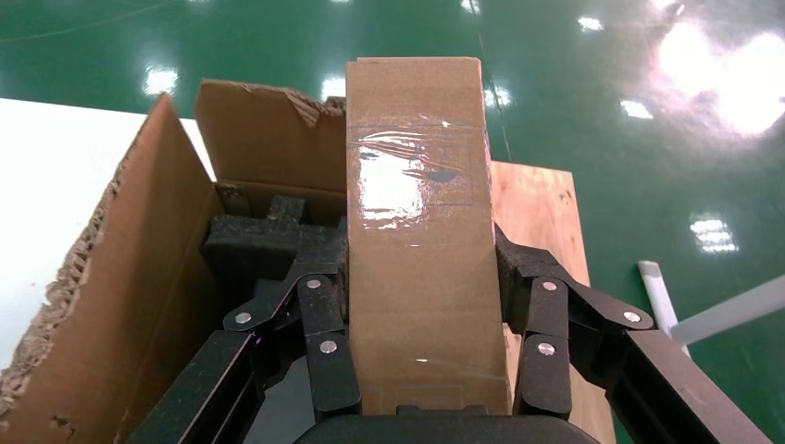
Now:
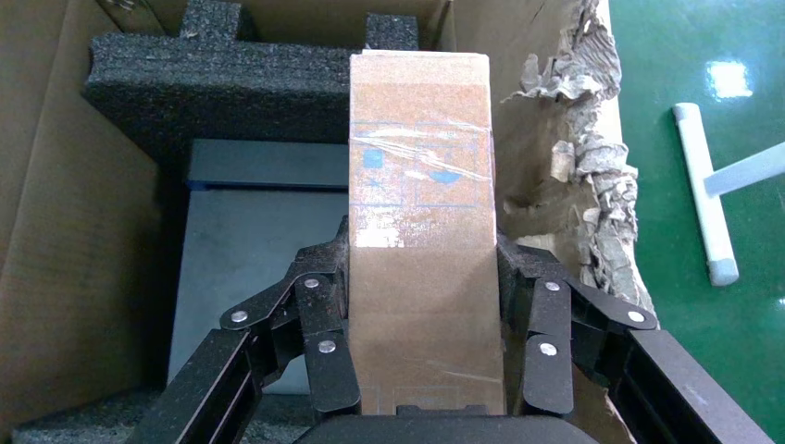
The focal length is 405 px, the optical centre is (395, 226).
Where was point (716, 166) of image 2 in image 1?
[680, 318]
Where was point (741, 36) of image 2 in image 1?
[687, 210]
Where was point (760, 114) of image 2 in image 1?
[714, 274]
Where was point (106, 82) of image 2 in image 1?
[219, 244]
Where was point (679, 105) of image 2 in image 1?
[642, 263]
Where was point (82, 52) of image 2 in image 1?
[205, 225]
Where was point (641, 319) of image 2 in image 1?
on the gripper
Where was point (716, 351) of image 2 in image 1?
out of view
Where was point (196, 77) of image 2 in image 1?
[275, 244]
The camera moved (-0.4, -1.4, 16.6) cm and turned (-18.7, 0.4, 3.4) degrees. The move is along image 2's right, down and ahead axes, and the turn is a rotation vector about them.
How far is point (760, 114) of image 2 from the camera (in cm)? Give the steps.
Same point in image 1: (714, 274)
Lens distortion: small
Without the rotation = (714, 274) rotated by (18.7, -0.4, -3.4) degrees = (715, 121)
Parallax in x = 715 - 760 = -45 px
Pixels from centre = 715 - 395 = 320 px
Depth = (focal length · move right - pixels from centre · move ahead) / parallax = (405 · (-0.4) - 320 · 16.6) / (-45) = (-162 - 5312) / (-45) = -5474 / (-45) = 121.6 cm
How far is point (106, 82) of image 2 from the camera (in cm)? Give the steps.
Same point in image 1: (219, 244)
Lens distortion: small
Without the rotation = (219, 244) rotated by (18.7, -0.4, -3.4) degrees = (207, 120)
Parallax in x = 207 - 106 = 101 px
Pixels from centre = 207 - 395 = -188 px
Depth = (focal length · move right - pixels from centre · move ahead) / parallax = (405 · (-0.4) - (-188) · 16.6) / 101 = (-162 - (-3120.8)) / 101 = 2958.8 / 101 = 29.3 cm
